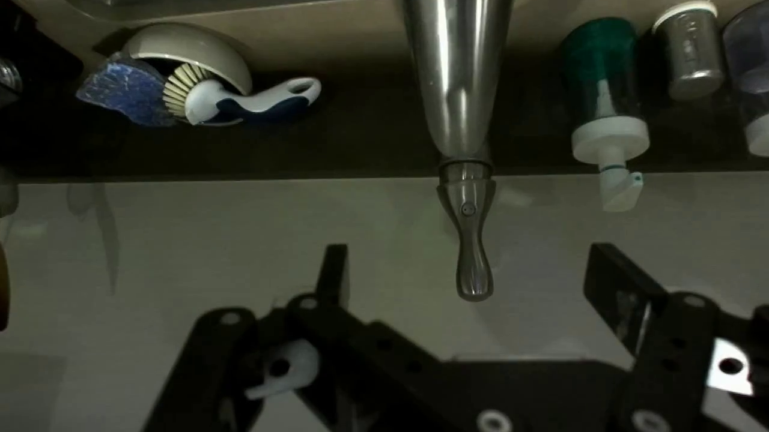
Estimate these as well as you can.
How about the handle near (x=281, y=102), does it exceed 8 cm across? Return JSON.
=> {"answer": false}
Longest side of the handle near (x=281, y=102) — how long (cm)? Return JSON.
=> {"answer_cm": 10.2}
How far does the camera sit from the faucet near (x=455, y=27) (cm)? Return JSON.
=> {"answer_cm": 17.3}
So how far away from us is the handle near (x=281, y=102) in this picture (cm)? Return JSON.
=> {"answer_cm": 46.3}
